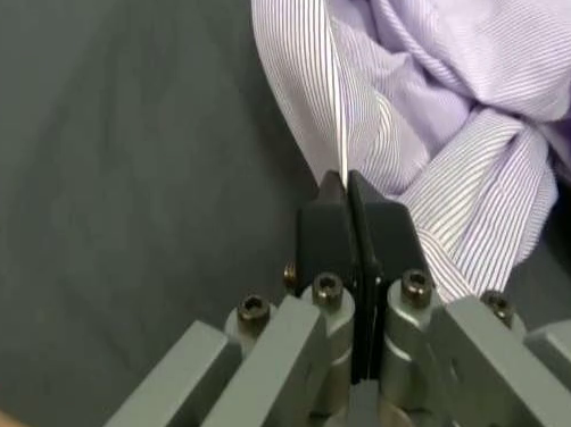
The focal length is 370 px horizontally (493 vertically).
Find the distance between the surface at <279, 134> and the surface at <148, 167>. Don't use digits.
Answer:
Eight centimetres
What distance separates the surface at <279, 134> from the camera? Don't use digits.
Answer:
Twenty-four centimetres
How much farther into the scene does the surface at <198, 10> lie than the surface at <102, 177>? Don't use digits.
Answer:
Four centimetres
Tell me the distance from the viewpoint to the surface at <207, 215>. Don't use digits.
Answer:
Twenty-one centimetres
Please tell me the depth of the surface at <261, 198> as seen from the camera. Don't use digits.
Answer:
Twenty-two centimetres
